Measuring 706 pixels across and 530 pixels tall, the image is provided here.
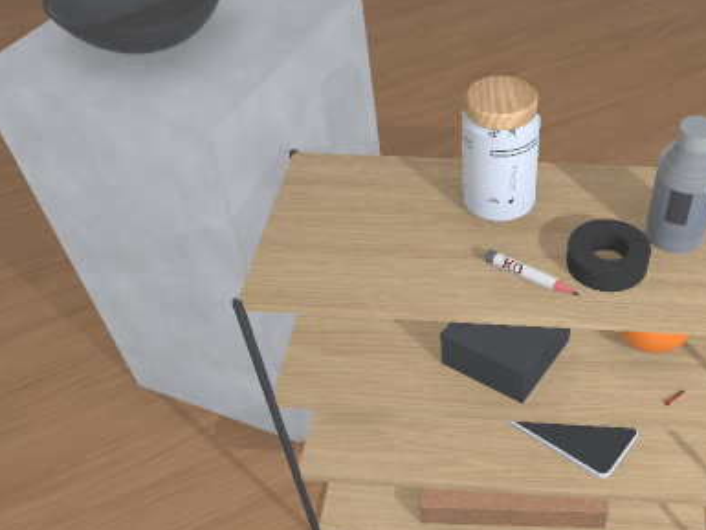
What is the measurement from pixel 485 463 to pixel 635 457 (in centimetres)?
16.1

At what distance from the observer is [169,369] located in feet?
3.485

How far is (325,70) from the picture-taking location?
0.855m

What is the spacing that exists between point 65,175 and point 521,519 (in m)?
0.614

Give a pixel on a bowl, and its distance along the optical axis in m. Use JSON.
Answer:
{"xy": [136, 0], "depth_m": 0.879}

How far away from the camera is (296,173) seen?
0.765 m

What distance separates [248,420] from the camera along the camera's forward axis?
3.482 feet

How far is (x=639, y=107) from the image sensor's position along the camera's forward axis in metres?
1.493

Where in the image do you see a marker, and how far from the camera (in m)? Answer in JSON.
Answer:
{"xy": [527, 272], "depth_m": 0.623}

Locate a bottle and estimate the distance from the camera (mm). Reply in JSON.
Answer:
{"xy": [684, 187], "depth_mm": 586}

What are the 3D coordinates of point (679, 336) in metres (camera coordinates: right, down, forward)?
(0.298, 0.065, 0.683)

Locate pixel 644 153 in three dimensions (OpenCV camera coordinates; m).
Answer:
(0.530, -0.205, 1.390)

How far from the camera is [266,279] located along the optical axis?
66.6 centimetres

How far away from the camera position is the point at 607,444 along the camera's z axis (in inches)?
31.41

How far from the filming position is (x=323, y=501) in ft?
3.179
